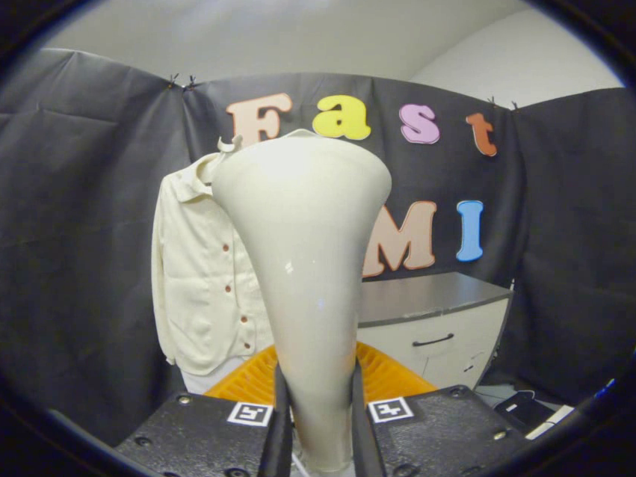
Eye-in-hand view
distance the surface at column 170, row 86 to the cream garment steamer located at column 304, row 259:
1148 mm.
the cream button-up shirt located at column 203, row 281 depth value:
503 mm.
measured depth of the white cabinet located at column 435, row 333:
492 mm.
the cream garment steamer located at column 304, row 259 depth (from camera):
94 mm.
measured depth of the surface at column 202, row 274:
506 mm.
